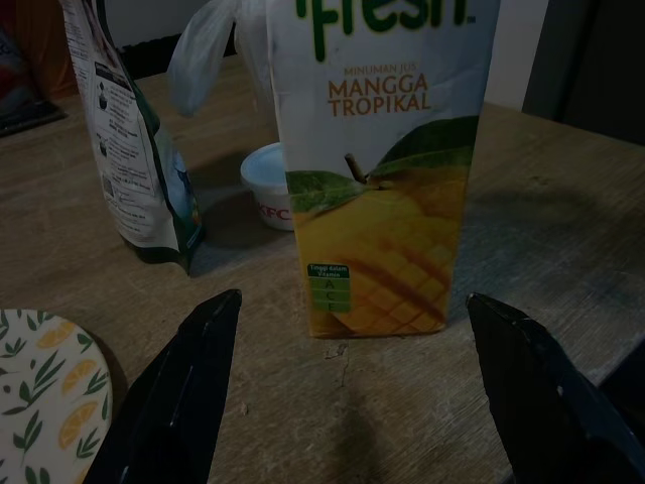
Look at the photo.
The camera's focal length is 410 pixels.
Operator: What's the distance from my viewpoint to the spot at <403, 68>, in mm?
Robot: 140 mm
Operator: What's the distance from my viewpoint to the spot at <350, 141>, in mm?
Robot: 156 mm
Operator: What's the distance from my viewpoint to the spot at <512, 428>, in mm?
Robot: 84 mm
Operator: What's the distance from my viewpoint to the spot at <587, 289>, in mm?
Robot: 244 mm
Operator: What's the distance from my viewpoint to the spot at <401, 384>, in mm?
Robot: 207 mm
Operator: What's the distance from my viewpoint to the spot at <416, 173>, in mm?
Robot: 164 mm
